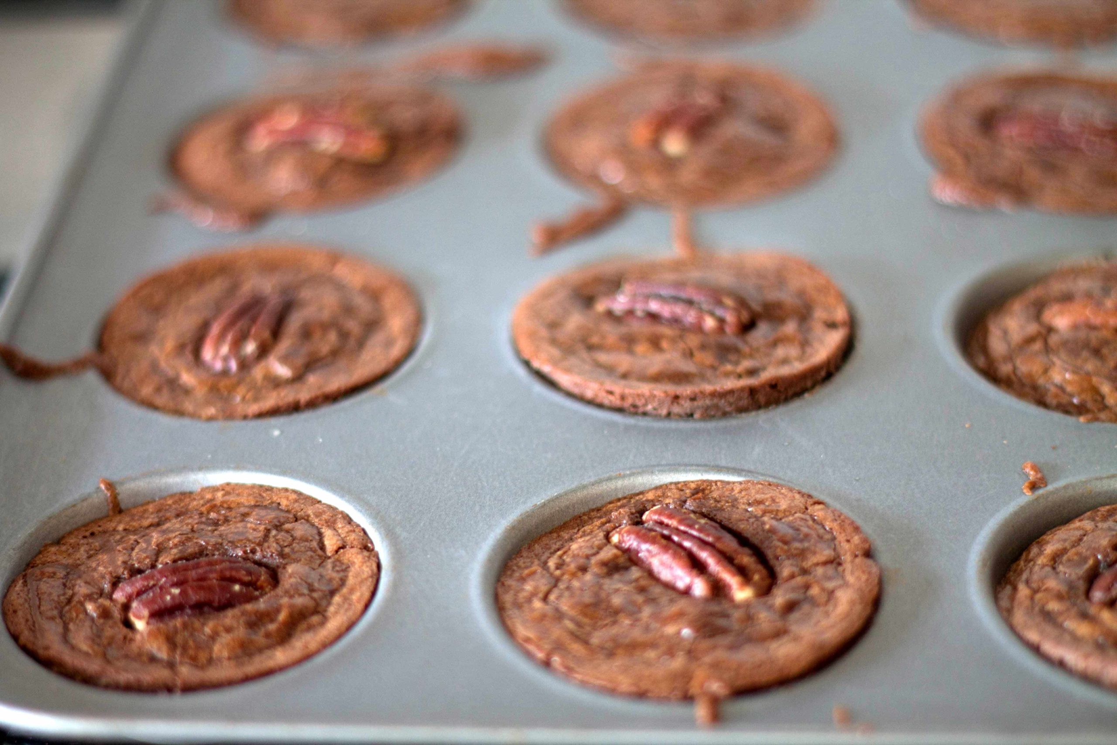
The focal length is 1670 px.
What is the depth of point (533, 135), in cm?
36.4
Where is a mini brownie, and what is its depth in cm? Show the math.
Pixel: (694, 591)
Edge pixels: (499, 608), (878, 574)
Apparent size = √((878 − 499)² + (608 − 574)²) = 381 px
True size ≈ 5.7 cm
Depth = focal length × true size ÷ apparent size = 1670 × 5.7 ÷ 381 = 25.0 cm
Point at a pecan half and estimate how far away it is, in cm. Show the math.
Pixel: (680, 306)
Edge pixels: (599, 298), (754, 317)
Apparent size = √((754 − 599)² + (317 − 298)²) = 156 px
True size ≈ 2.8 cm
Depth = focal length × true size ÷ apparent size = 1670 × 2.8 ÷ 156 = 30.0 cm
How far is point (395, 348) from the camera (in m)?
0.301
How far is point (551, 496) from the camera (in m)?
0.266
